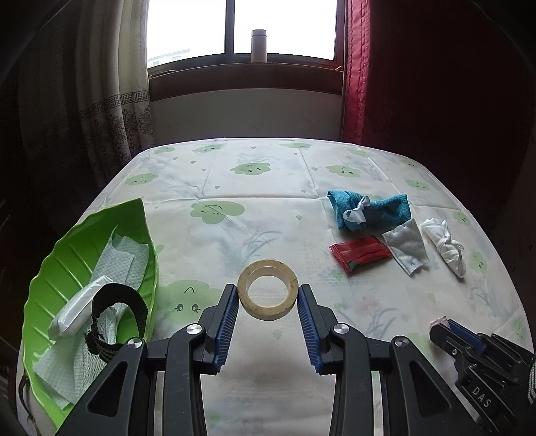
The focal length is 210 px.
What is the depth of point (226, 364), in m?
0.130
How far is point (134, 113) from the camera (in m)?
0.584
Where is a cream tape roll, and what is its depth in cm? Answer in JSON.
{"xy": [267, 267], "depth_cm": 12.7}
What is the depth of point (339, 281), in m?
0.186
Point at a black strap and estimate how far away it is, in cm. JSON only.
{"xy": [110, 294], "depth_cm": 12.4}
